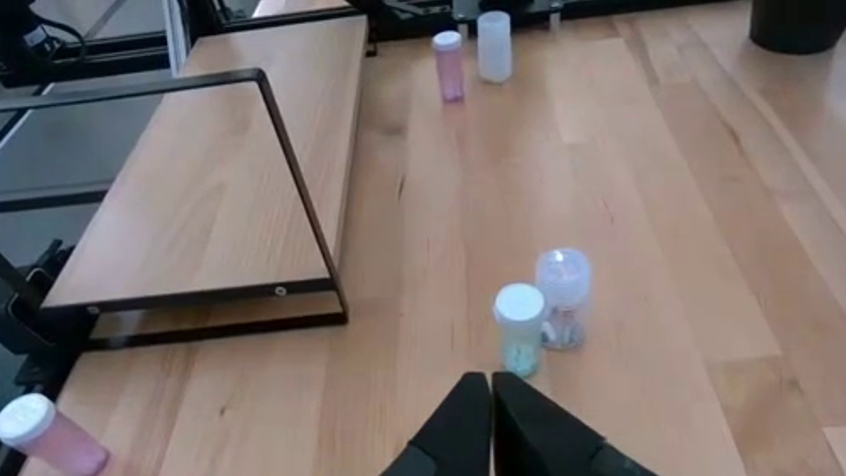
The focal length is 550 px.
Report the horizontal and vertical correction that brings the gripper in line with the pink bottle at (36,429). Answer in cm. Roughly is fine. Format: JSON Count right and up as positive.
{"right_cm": -23, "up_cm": -11}
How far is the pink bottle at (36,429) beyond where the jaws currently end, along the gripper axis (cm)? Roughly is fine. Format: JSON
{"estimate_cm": 15}
